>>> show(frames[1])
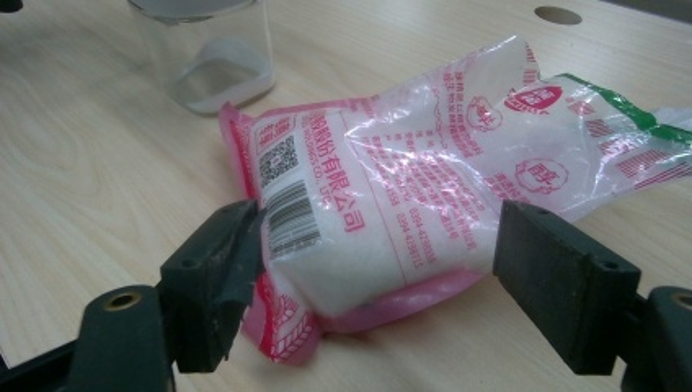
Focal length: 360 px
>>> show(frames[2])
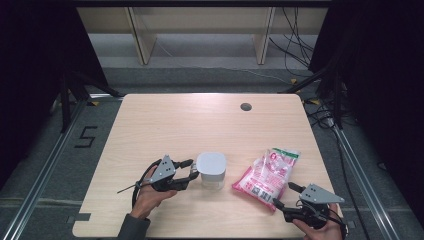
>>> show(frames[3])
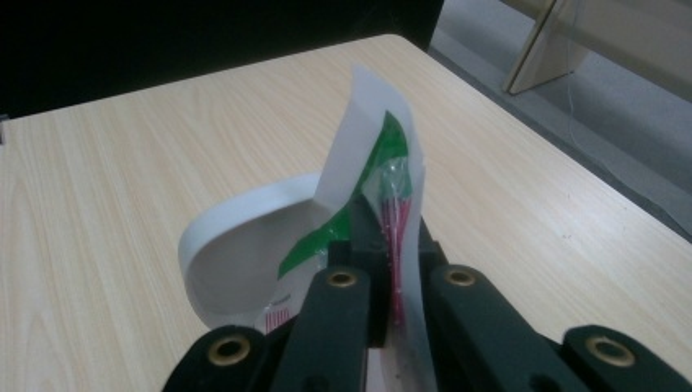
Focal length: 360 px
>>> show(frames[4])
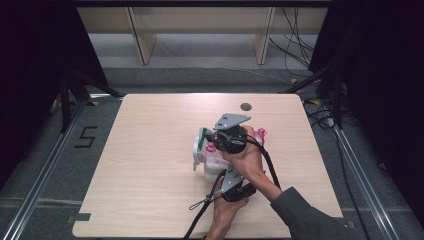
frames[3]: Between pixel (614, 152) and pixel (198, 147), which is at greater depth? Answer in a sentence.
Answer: Of pixel (614, 152) and pixel (198, 147), the one sitting further away is pixel (614, 152).
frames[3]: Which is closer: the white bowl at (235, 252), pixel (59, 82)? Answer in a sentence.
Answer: Of pixel (59, 82) and the white bowl at (235, 252), the one nearer the lens is the white bowl at (235, 252).
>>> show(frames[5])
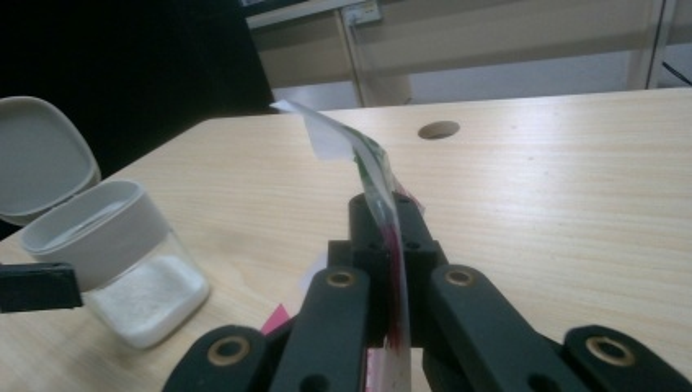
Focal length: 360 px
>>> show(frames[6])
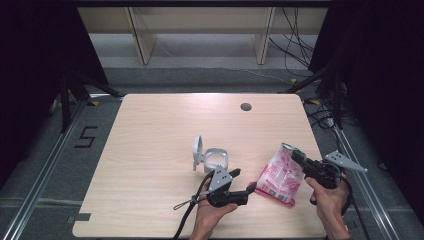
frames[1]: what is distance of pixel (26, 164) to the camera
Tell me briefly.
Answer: Measured from the camera, pixel (26, 164) is 0.215 m away.
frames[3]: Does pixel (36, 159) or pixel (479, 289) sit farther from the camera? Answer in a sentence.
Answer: Ranking pixel (36, 159) and pixel (479, 289) by depth, the farther comes out as pixel (36, 159).
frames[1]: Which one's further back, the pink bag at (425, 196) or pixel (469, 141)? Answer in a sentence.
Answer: Ranking the pink bag at (425, 196) and pixel (469, 141) by depth, the farther comes out as pixel (469, 141).
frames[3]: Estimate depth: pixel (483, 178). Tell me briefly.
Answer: Pixel (483, 178) is at a depth of 0.388 m.
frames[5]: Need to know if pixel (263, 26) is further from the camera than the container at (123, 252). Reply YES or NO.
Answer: YES
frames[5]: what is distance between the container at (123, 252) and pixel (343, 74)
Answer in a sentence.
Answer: The container at (123, 252) and pixel (343, 74) sit about 1.785 m from each other.
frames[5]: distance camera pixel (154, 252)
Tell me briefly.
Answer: The distance between the lens and pixel (154, 252) is 0.246 m.
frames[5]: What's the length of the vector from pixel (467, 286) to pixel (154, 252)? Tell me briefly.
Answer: distance from pixel (467, 286) to pixel (154, 252) is roughly 0.239 m
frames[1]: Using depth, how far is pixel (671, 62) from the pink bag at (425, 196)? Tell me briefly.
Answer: Pixel (671, 62) and the pink bag at (425, 196) are 0.348 m apart.
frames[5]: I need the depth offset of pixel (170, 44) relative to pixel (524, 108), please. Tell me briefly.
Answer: The extra depth of pixel (170, 44) over pixel (524, 108) is 0.855 m.
